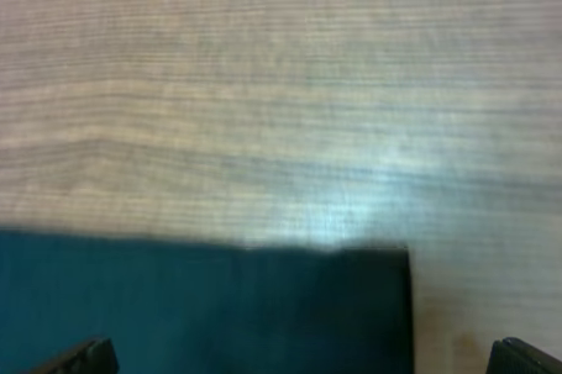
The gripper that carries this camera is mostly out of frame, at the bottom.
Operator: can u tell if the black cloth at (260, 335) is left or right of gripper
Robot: It's left for the black cloth at (260, 335).
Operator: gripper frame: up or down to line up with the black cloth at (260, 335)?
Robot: Shift down.
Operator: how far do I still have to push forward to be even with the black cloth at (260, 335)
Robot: The black cloth at (260, 335) is 3.7cm ahead.
